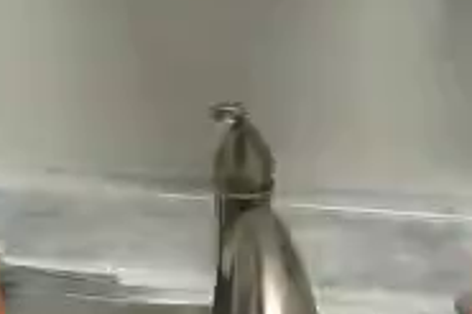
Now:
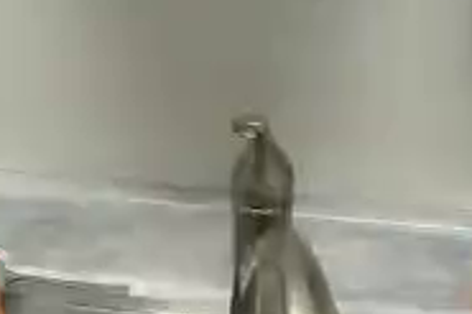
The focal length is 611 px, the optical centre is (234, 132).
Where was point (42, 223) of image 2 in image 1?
[33, 215]
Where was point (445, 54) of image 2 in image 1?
[416, 49]
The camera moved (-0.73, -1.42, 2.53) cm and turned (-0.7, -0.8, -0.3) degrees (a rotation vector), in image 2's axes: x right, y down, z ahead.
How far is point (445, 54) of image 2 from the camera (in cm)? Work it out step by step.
Match in image 1: (416, 49)
Lens distortion: small
With the camera's turn undone = (416, 49) rotated by (0.7, 0.8, 0.3) degrees = (426, 42)
Parallax in x = 426 - 445 = -19 px
Pixels from centre = 426 - 234 = 192 px
Depth = (focal length × move right - pixels from centre × move ahead) / parallax = (611 × (-0.73) - 192 × 2.53) / (-19) = (-446.03 - 485.76) / (-19) = -931.79 / (-19) = 49.0 cm
